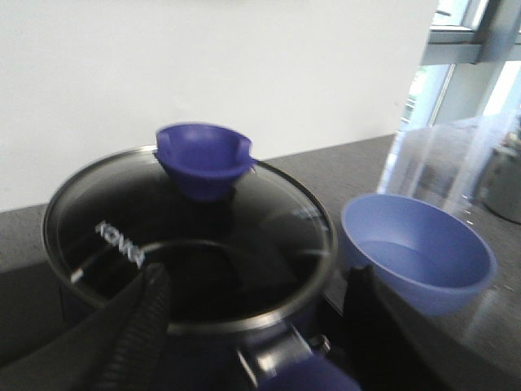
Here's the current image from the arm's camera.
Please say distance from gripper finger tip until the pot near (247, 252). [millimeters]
Approximately 101 millimeters.
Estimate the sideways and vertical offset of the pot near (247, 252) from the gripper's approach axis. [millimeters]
The gripper should go 6 millimeters left and 41 millimeters down.
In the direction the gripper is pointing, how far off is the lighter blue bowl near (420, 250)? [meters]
That'd be 0.303 meters.
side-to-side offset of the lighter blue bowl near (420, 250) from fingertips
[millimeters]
Probably 186 millimeters right.
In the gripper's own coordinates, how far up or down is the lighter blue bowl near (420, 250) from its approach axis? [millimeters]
It's 165 millimeters down.
